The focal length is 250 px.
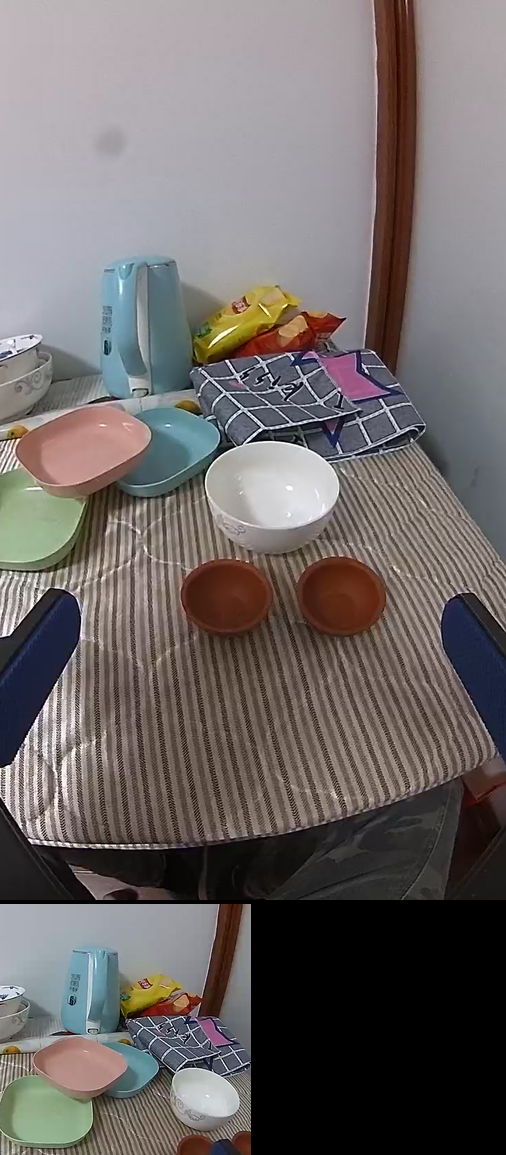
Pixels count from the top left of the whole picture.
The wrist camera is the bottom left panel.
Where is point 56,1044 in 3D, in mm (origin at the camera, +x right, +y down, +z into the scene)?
(-126, 26, 449)

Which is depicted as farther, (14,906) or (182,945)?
(182,945)

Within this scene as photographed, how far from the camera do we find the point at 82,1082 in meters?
0.400

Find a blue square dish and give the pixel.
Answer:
(132, 1068)

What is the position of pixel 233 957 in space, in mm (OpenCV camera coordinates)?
(352, -243, 754)

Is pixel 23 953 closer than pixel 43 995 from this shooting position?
Yes

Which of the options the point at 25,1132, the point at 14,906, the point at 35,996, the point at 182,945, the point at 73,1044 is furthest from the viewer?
the point at 182,945

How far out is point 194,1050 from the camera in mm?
523

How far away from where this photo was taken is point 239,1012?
2.451 ft

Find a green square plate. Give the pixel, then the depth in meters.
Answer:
[46, 1114], 0.362 meters

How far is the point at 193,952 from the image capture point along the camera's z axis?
772 millimetres

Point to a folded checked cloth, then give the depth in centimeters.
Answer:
(187, 1040), 57.0 centimeters

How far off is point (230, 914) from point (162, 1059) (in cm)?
55.5

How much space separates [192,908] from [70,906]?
14.46 inches

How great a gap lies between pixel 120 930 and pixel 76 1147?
56.3 centimetres

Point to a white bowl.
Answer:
(203, 1098)

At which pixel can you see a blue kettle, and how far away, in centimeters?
(92, 990), 49.6 centimeters

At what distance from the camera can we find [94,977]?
49.5 centimetres

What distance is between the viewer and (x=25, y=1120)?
0.344 meters

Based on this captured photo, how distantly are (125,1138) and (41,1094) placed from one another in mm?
159

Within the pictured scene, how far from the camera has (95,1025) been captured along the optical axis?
570mm

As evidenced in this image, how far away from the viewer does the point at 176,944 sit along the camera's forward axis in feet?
2.429

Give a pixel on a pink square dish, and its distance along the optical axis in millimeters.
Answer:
(79, 1067), 436 millimeters
